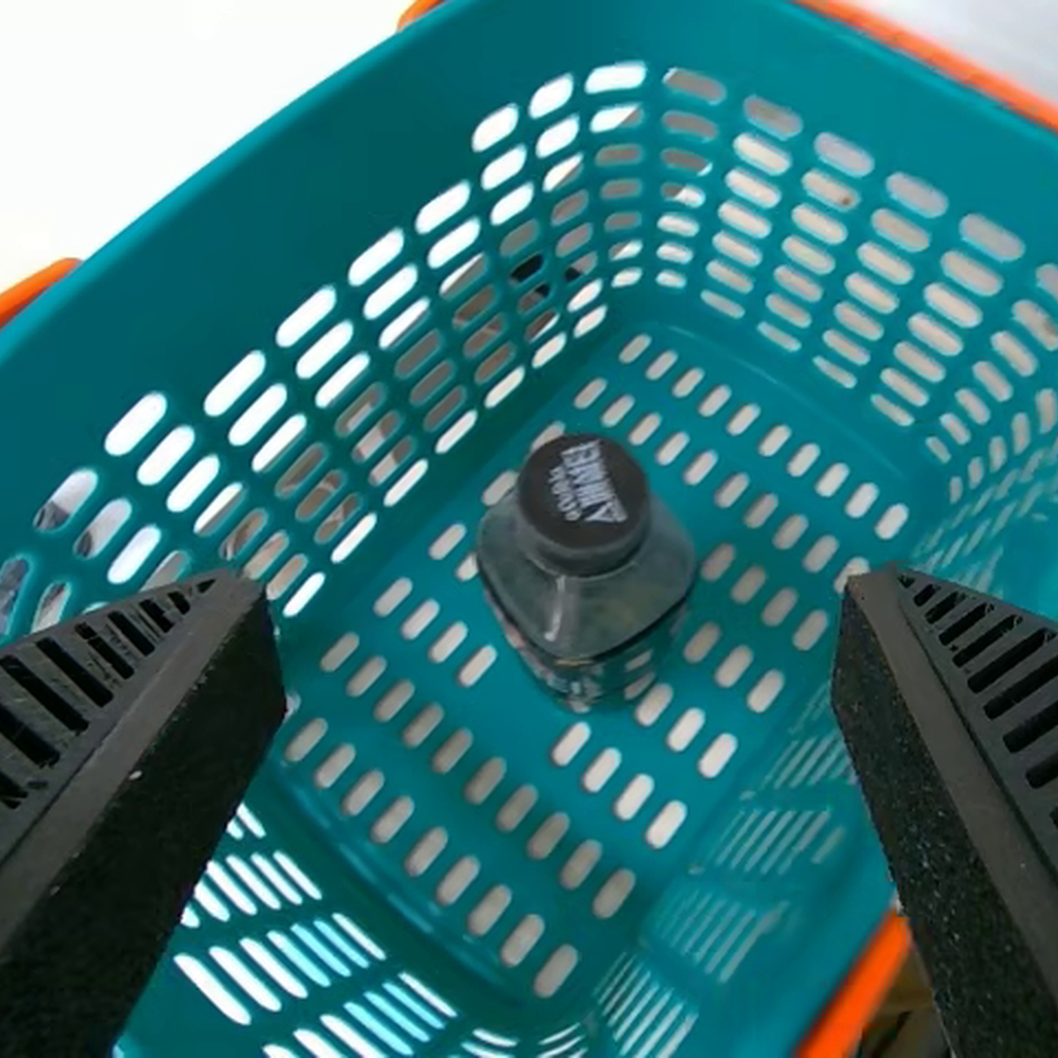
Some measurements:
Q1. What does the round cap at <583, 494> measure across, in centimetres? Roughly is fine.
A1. My estimate is 4 centimetres.

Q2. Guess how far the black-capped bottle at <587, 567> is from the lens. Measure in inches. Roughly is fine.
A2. Approximately 10 inches.

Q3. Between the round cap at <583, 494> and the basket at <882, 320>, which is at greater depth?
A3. The basket is deeper.

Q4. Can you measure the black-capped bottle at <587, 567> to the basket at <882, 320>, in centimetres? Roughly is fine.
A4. Roughly 22 centimetres in a straight line.

